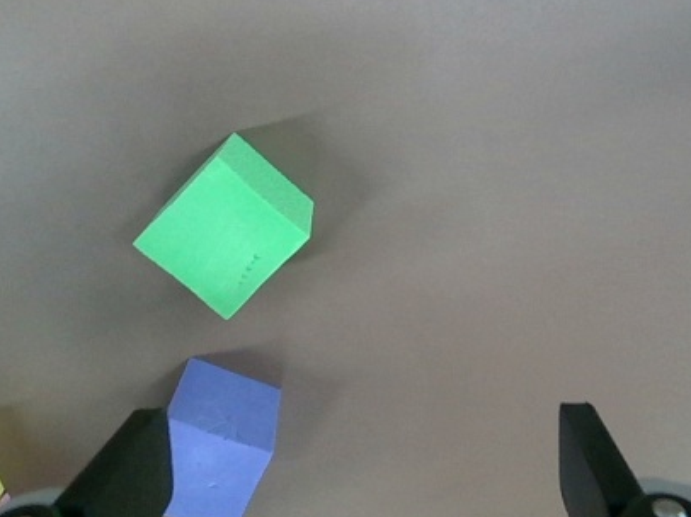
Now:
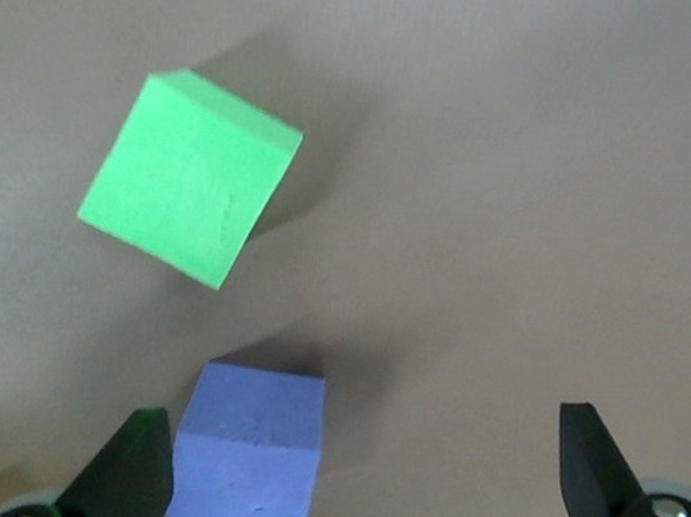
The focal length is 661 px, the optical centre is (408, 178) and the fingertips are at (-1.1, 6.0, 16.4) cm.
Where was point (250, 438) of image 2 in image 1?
[221, 432]
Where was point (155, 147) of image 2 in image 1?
[207, 206]
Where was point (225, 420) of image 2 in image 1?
[202, 413]
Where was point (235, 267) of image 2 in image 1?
[243, 306]
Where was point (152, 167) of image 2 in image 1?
[200, 220]
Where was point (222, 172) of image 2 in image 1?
[253, 236]
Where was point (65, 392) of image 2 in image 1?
[69, 357]
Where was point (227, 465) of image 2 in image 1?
[198, 449]
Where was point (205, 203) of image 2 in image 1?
[234, 255]
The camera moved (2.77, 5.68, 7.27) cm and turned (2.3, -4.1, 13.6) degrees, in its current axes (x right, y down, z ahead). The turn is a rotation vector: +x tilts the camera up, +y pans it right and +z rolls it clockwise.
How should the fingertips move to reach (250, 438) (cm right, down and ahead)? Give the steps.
Same point in image 1: (221, 432)
Lens distortion: small
Without the rotation = (221, 432) rotated by (-2.3, 4.1, -13.6) degrees = (336, 491)
Shift in x = 336 − 250 = 86 px
Pixels from centre = 336 − 408 = -72 px
Depth = (focal length × move right − pixels from centre × move ahead) ÷ shift = (661 × 2.77 − (-72) × 7.27) ÷ 86 = (1830.97 − (-523.44)) ÷ 86 = 2354.41 ÷ 86 = 27.4 cm
Right of the camera = (x − centre x) × depth ÷ focal length = (250 − 408) × 27.4 ÷ 661 = -6.5 cm
Down from the camera = (y − centre y) × depth ÷ focal length = (438 − 178) × 27.4 ÷ 661 = 10.8 cm
Offset = (right, down, depth) − fingertips = (-6.5, 10.8, 27.4) − (-1.1, 6.0, 16.4) = (-5.4, 4.8, 11.0) cm
Between the fingers? no
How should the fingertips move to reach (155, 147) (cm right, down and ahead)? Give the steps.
Same point in image 1: (207, 206)
Lens distortion: small
Without the rotation = (207, 206) rotated by (-2.3, 4.1, -13.6) degrees = (272, 272)
Shift in y = 272 − 147 = 125 px
Pixels from centre = 272 − 178 = 94 px
Depth = (focal length × move down − pixels from centre × move ahead) ÷ shift = (661 × 5.68 − 94 × 7.27) ÷ 125 = (3754.48 − 683.38) ÷ 125 = 3071.1 ÷ 125 = 24.6 cm
Right of the camera = (x − centre x) × depth ÷ focal length = (155 − 408) × 24.6 ÷ 661 = -9.4 cm
Down from the camera = (y − centre y) × depth ÷ focal length = (147 − 178) × 24.6 ÷ 661 = -1.2 cm
Offset = (right, down, depth) − fingertips = (-9.4, -1.2, 24.6) − (-1.1, 6.0, 16.4) = (-8.3, -7.2, 8.2) cm
Between the fingers? no
